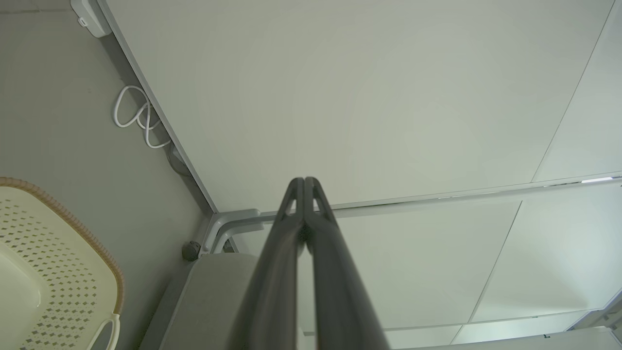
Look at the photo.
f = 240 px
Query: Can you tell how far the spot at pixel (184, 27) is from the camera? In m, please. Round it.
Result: Close to 0.56 m.
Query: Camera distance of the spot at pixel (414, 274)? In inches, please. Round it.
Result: I'd estimate 42 in.
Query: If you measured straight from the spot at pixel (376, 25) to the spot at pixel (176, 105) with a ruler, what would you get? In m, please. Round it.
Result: 0.58 m or so.
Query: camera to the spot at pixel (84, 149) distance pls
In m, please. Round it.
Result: It's 0.51 m away.
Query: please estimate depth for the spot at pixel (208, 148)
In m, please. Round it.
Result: 0.75 m, roughly.
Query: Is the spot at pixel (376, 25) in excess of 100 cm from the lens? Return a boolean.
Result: false
